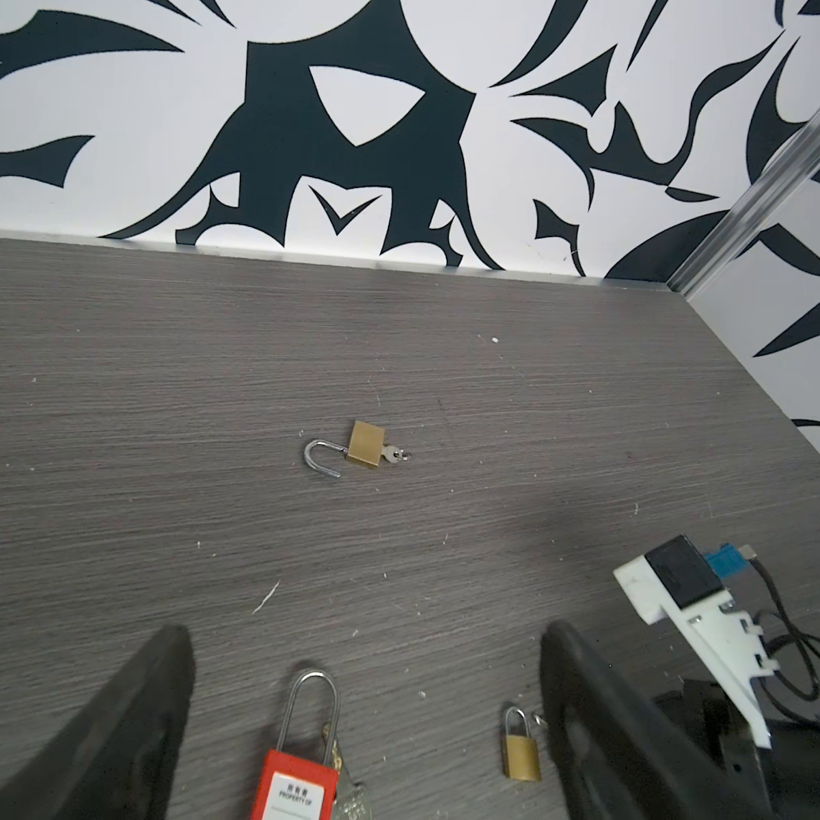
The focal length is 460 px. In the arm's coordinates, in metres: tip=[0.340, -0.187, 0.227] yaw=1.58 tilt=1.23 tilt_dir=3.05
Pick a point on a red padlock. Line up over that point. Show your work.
Red padlock: at (296, 790)
Spot straight below the gripper: (255, 775)
Gap right in the image ≈ 0.020 m
Gap up in the image ≈ -0.007 m
Image right, in the arm's axes = (cos(yaw), sin(yaw)) = (cos(1.58), sin(1.58)) = (-0.009, 1.000)
Image up, in the arm's axes = (-sin(yaw), cos(yaw)) = (-1.000, -0.009)
Move = gap right × image right + gap up × image up = 0.020 × (-0.009, 1.000) + (-0.007) × (-1.000, -0.009) = (0.007, 0.020) m
Target = tip + move = (0.340, -0.187) + (0.007, 0.020) = (0.347, -0.167) m
Length of the move = √(0.007² + 0.020²) = 0.021 m
Lined up before the move (within 0.02 m)? 0.021 ≥ 0.02, so no
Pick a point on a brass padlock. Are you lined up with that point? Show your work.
Brass padlock: at (519, 744)
Spot straight below the gripper: (255, 775)
Gap right in the image ≈ 0.156 m
Gap up in the image ≈ 0.015 m
Image right, in the arm's axes = (cos(yaw), sin(yaw)) = (cos(1.58), sin(1.58)) = (-0.009, 1.000)
Image up, in the arm's axes = (-sin(yaw), cos(yaw)) = (-1.000, -0.009)
Move = gap right × image right + gap up × image up = 0.156 × (-0.009, 1.000) + 0.015 × (-1.000, -0.009) = (-0.016, 0.156) m
Target = tip + move = (0.340, -0.187) + (-0.016, 0.156) = (0.324, -0.031) m
Length of the move = √((-0.016)² + 0.156²) = 0.157 m
Lined up (within 0.02 m)? 0.157 ≥ 0.02, so no
